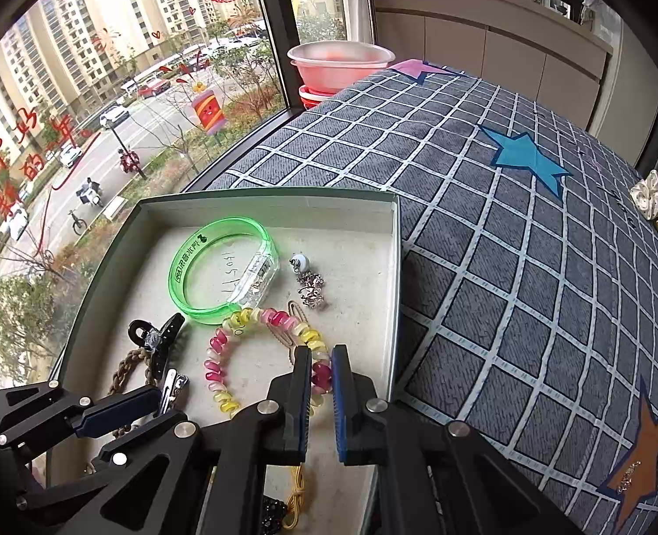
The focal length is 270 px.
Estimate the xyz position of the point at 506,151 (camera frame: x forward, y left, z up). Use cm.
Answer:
(22.9, -19.5, 13.1)

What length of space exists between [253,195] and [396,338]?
12.7cm

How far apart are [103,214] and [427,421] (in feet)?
3.04

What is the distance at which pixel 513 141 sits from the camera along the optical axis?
0.24 m

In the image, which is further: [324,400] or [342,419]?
[324,400]

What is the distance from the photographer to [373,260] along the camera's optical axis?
0.544 feet

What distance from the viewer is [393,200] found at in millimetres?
154

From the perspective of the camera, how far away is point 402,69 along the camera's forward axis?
385 millimetres

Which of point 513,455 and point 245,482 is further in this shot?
point 513,455

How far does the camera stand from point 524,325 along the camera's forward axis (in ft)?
0.44

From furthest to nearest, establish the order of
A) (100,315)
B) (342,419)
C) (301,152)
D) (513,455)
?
(301,152)
(100,315)
(513,455)
(342,419)

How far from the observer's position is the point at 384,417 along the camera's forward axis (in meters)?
0.07

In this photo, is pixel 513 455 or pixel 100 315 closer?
pixel 513 455

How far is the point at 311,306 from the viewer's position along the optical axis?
0.496 feet

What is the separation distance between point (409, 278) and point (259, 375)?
0.342 feet

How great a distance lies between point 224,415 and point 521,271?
20.8cm

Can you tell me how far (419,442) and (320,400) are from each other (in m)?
0.07

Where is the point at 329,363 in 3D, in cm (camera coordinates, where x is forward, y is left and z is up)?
(12.6, 0.0, -4.6)

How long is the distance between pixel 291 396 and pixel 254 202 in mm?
132

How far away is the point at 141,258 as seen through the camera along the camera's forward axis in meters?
0.19

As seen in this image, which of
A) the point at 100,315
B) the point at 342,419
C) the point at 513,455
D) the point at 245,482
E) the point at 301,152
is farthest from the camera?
the point at 301,152

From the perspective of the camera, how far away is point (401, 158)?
8.86 inches

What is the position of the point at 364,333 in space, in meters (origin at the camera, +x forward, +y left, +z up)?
(0.142, -0.019, -0.035)
